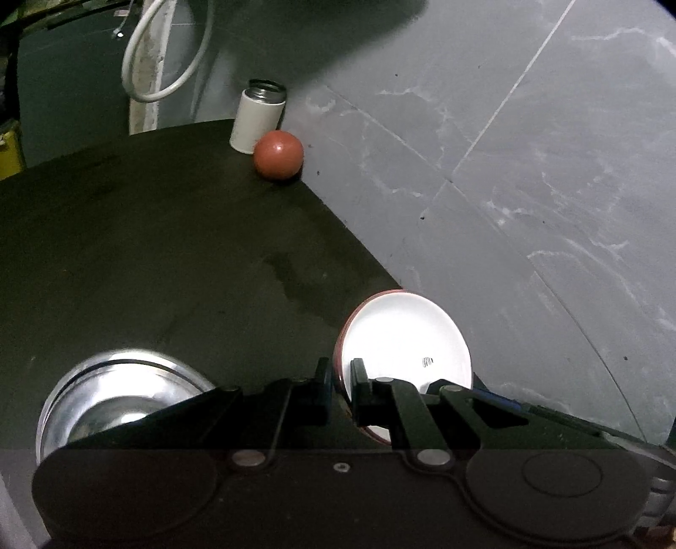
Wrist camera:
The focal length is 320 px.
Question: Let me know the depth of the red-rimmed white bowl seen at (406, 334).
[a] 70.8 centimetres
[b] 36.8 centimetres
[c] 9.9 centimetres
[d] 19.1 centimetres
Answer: d

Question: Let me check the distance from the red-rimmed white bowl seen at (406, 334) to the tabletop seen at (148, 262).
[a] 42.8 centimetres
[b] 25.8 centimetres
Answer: b

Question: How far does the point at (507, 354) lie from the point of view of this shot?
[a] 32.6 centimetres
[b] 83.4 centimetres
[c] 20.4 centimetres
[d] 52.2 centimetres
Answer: a

